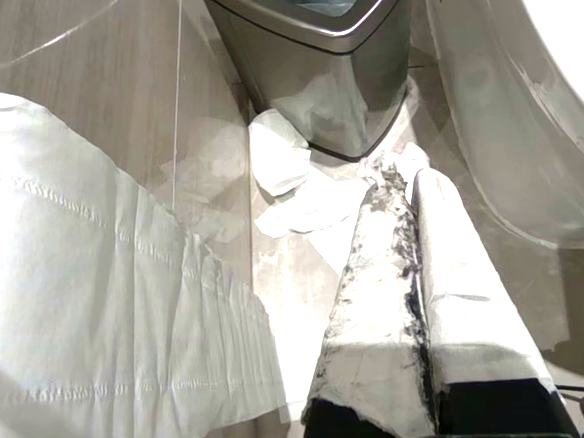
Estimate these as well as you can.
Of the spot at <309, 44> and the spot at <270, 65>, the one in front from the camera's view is the spot at <309, 44>.
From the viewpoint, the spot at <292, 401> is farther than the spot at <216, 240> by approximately 97 mm.
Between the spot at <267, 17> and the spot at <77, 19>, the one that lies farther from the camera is the spot at <267, 17>.
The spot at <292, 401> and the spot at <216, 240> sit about 256 mm from each other.
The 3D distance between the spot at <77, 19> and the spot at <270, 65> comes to 271 mm.
